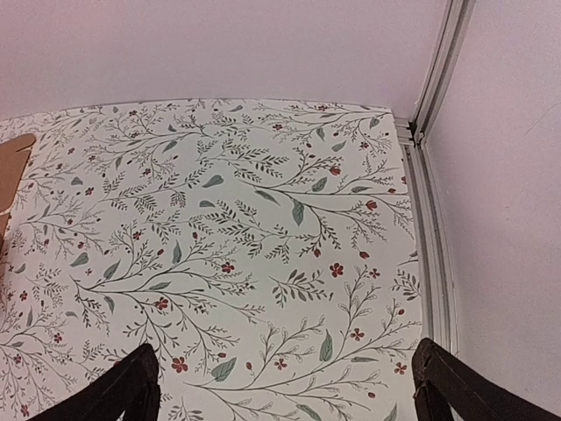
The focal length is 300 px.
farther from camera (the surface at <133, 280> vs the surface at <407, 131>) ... surface at <407, 131>
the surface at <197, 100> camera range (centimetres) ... 53.0
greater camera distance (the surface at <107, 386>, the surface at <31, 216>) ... surface at <31, 216>
